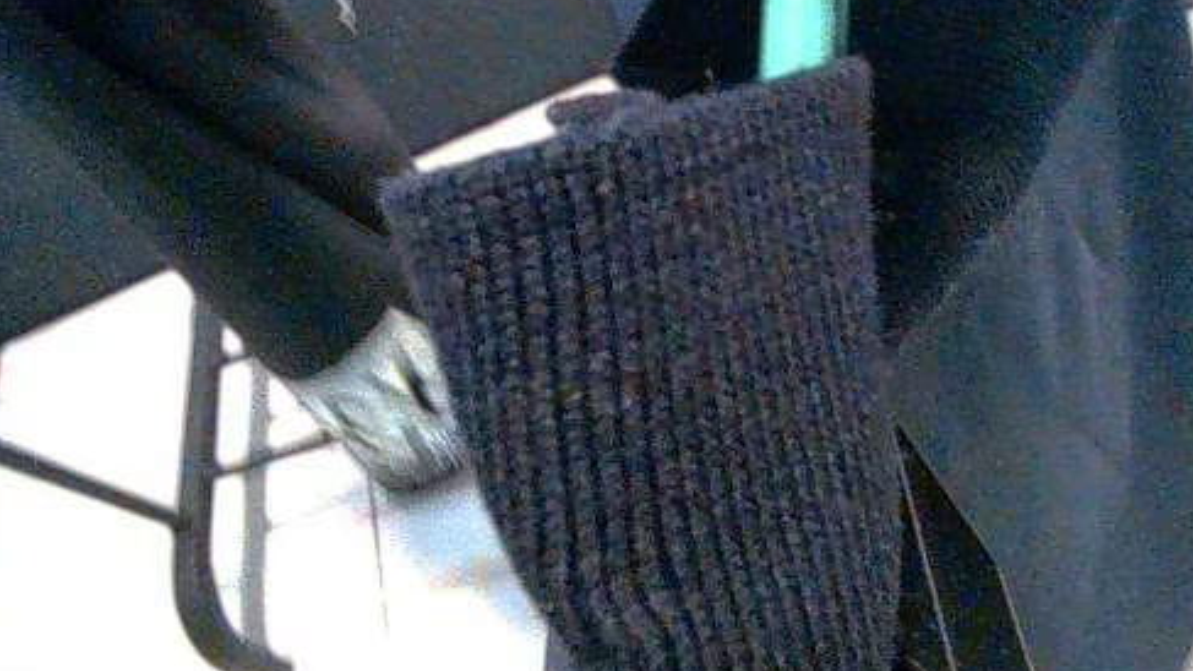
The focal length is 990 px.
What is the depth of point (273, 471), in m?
0.97
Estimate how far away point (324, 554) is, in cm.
90.0
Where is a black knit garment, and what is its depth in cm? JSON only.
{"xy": [645, 282], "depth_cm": 5.7}
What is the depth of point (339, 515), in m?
0.92
